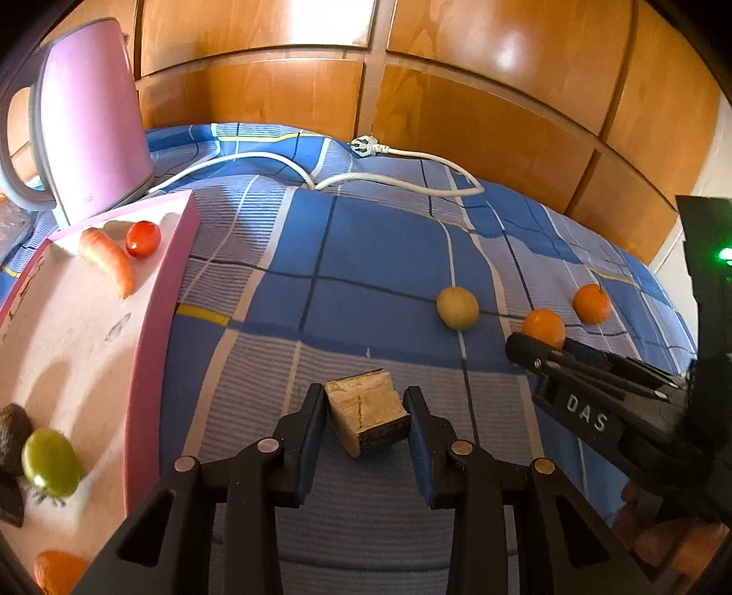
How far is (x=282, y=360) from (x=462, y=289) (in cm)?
11.5

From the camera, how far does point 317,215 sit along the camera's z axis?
0.673ft

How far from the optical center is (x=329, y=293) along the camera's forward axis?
0.171 m

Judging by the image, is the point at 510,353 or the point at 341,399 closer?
the point at 341,399

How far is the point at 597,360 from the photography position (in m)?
0.130

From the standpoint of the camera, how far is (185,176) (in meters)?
0.248

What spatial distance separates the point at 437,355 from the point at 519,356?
5.2 cm

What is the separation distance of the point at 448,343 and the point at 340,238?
0.105 metres

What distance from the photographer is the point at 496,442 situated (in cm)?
12.4

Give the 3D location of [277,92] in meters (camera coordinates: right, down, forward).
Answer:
(-0.117, -0.309, 0.278)

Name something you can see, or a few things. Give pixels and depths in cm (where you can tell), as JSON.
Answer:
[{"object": "green fruit", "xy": [51, 462]}, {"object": "red tomato", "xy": [142, 238], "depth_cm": 14.9}, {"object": "pink tray", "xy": [155, 347], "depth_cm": 10.6}, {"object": "pink kettle", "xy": [87, 119]}, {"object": "blue checked cloth", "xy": [366, 256], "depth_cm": 19.4}, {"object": "carrot", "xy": [107, 258]}]

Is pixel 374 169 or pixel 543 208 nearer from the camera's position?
pixel 374 169

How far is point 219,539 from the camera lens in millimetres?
75

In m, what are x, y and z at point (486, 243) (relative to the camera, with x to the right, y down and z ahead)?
(0.116, -0.071, 0.240)

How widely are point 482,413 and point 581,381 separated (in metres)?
0.065

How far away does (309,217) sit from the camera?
20.4 cm

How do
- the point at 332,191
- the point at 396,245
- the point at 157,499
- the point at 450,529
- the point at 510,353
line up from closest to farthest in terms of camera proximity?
1. the point at 157,499
2. the point at 450,529
3. the point at 510,353
4. the point at 396,245
5. the point at 332,191

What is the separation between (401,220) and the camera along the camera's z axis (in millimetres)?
223
